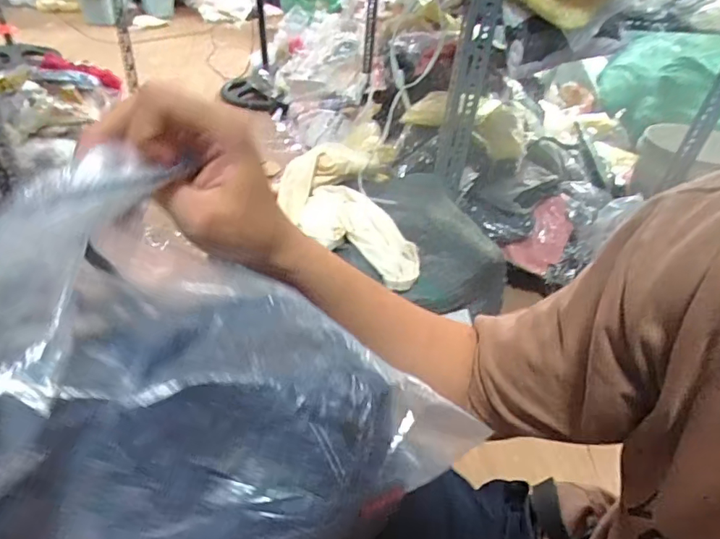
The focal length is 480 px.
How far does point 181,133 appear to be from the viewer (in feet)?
0.781

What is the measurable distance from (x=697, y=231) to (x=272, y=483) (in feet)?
0.761

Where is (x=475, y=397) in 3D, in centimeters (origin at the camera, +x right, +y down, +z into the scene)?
(9.2, 10.2, 39.2)

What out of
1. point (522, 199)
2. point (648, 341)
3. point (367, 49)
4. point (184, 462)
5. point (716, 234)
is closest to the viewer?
point (184, 462)

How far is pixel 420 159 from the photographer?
1.384 meters

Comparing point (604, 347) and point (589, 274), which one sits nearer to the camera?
point (604, 347)

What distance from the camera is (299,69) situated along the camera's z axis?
8.492 ft

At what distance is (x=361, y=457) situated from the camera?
225 millimetres

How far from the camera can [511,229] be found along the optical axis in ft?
4.184

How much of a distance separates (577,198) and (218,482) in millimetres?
1323

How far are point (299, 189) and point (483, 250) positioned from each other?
16.83 inches

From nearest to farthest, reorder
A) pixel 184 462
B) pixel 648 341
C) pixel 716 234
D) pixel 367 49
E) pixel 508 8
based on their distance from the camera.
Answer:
pixel 184 462
pixel 716 234
pixel 648 341
pixel 508 8
pixel 367 49

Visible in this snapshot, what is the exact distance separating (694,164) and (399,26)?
62.65 inches

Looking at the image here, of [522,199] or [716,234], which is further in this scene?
[522,199]

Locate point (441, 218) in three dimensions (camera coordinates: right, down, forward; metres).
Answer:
(0.171, -0.107, 1.025)

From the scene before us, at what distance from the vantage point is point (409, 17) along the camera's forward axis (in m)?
2.414

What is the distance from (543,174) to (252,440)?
1299mm

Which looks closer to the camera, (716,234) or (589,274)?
(716,234)

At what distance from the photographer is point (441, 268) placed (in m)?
0.979

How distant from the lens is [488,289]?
39.72 inches

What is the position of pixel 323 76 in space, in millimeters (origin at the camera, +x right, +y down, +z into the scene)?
(-196, -1019, 2535)

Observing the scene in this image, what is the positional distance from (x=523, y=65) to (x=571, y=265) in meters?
0.590

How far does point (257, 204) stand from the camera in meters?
0.272
